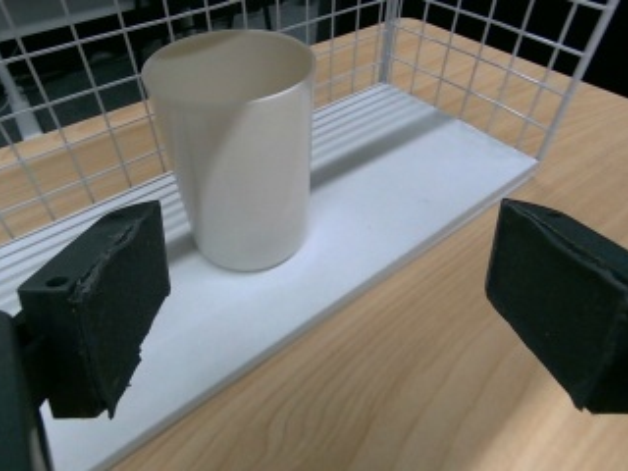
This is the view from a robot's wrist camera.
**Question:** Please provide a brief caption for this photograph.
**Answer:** A plain cream cup stands on a white platform between two black gripper fingers.

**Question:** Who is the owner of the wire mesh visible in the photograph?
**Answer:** The photograph does not indicate who owns the wire mesh.

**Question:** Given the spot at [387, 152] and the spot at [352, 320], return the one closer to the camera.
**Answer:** spot at [352, 320]

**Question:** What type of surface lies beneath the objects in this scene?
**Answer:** A light wood-grain tabletop

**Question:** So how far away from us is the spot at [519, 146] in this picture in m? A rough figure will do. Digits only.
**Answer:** 0.35

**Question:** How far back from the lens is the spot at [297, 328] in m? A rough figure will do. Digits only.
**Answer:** 0.21

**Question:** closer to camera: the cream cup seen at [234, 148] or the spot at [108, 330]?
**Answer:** spot at [108, 330]

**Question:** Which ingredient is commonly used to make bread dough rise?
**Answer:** Yeast

